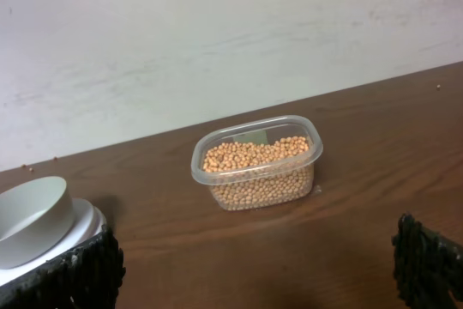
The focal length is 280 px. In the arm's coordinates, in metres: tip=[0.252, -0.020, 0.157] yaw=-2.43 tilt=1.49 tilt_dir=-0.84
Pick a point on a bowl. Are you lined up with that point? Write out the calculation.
Bowl: at (10, 217)
Where the gripper would land, going straight down: below the picture
Error right in the picture ≈ -0.338 m
Error up in the picture ≈ 0.196 m
Picture right, in the arm's axes = (cos(yaw), sin(yaw)) = (cos(-2.43), sin(-2.43)) = (-0.757, -0.653)
Picture up, in the arm's axes = (-sin(yaw), cos(yaw)) = (0.653, -0.757)
Move = error right × picture right + error up × picture up = -0.338 × (-0.757, -0.653) + 0.196 × (0.653, -0.757) = (0.384, 0.072) m
Goal = tip + move = (0.252, -0.020) + (0.384, 0.072) = (0.636, 0.052) m
Length of the move = √(0.384² + 0.072²) = 0.391 m
Lined up (within 0.02 m)? 0.391 ≥ 0.02, so no
